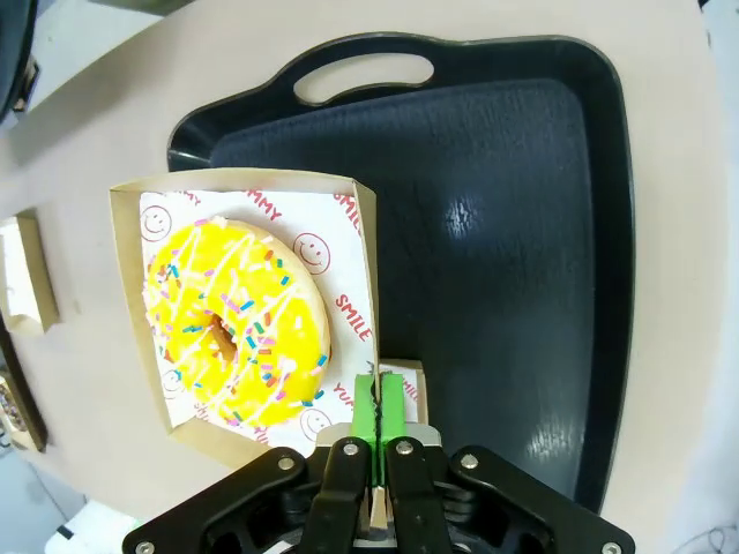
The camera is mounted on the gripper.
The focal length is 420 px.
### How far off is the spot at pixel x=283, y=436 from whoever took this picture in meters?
0.180 meters

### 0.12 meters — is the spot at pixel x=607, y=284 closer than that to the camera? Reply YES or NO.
NO

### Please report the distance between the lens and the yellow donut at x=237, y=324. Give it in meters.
0.148 meters

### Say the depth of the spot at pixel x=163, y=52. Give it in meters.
0.264 meters

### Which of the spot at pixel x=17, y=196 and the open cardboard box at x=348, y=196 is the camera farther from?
The spot at pixel x=17, y=196

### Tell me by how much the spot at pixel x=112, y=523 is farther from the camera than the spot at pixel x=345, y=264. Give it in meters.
0.535 meters

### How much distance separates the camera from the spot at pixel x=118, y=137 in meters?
0.299 meters

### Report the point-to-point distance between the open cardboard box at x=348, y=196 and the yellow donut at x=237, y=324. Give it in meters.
0.062 meters

